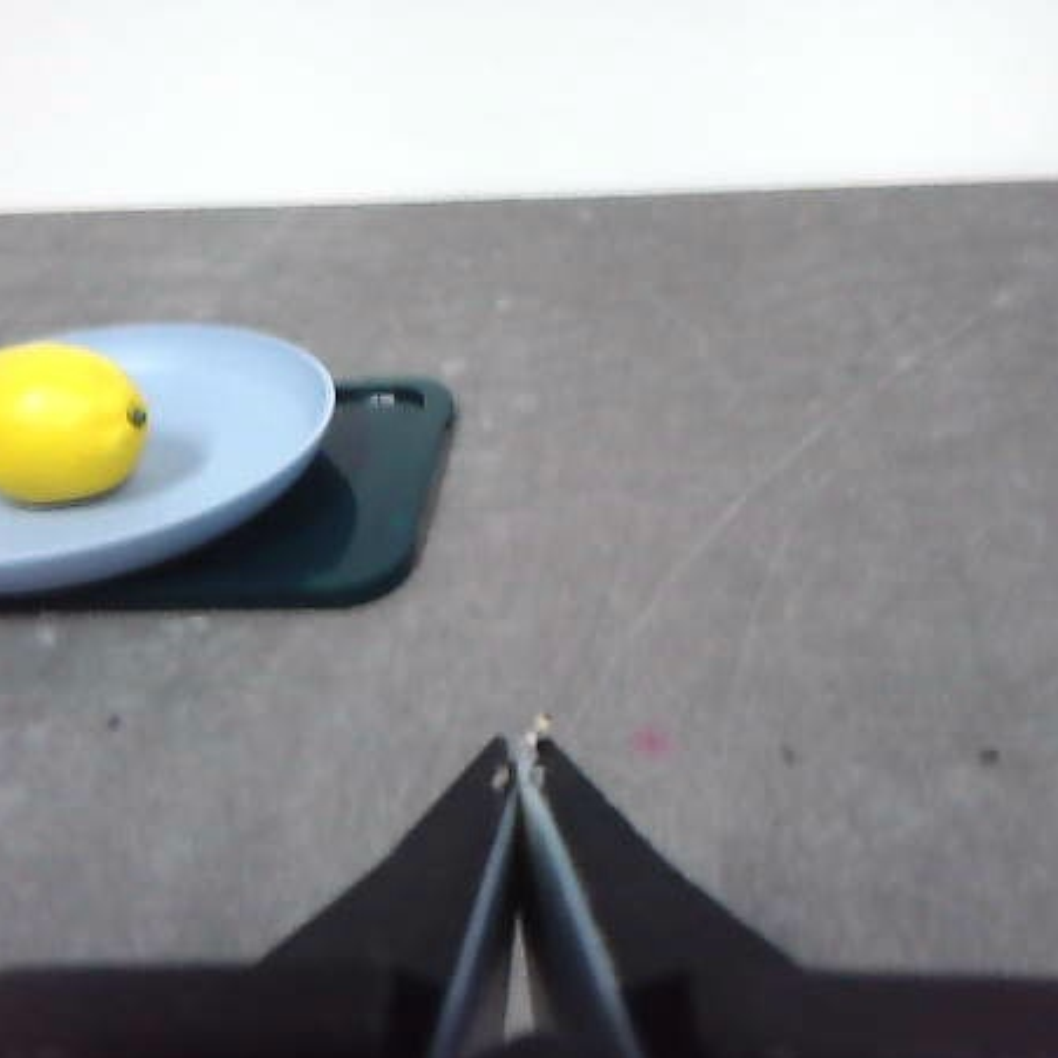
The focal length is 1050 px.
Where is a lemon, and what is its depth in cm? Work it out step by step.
Position in the image: (41, 421)
Endpoints: (43, 343), (43, 503)
Size in pixels = 503 - 343 = 160 px
Actual size: about 5.9 cm
Distance from the camera = focal length * actual size / size in pixels = 1050 * 5.9 / 160 = 38.7 cm
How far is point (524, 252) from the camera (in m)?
0.65
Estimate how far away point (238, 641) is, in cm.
34.8
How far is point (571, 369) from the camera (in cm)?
50.6
